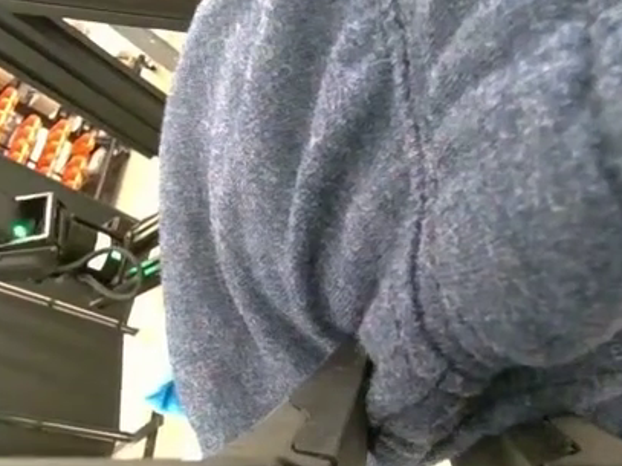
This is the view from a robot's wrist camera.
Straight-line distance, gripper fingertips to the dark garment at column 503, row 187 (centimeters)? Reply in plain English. Measured at the fingertips, my distance to the dark garment at column 503, row 187 is 5.4 centimeters.
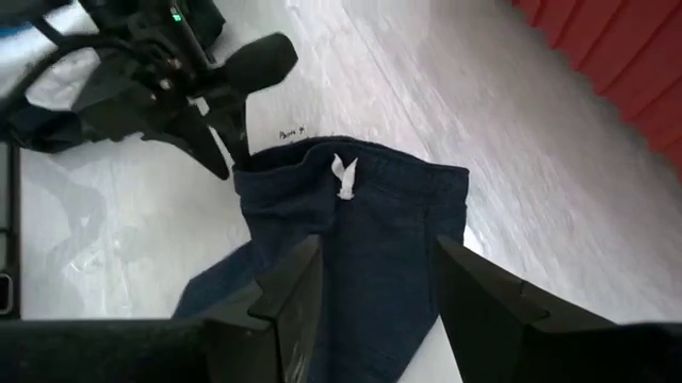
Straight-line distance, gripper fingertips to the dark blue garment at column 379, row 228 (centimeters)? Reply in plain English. Measured at the fingertips, my distance to the dark blue garment at column 379, row 228 is 20.3 centimeters.
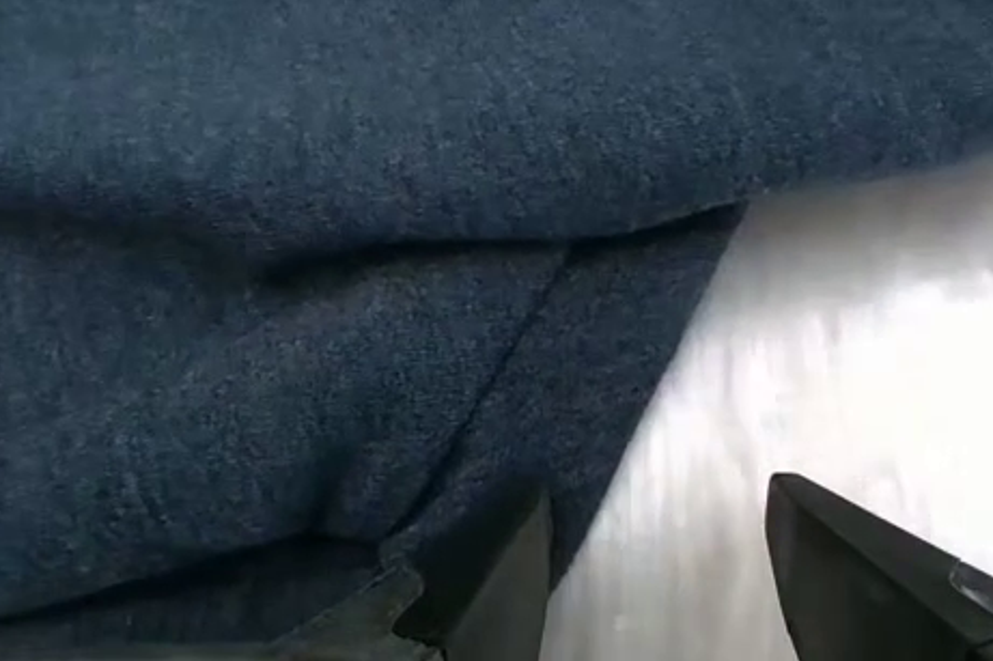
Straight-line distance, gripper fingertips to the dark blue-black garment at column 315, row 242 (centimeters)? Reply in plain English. Measured at the fingertips, my distance to the dark blue-black garment at column 315, row 242 is 7.1 centimeters.
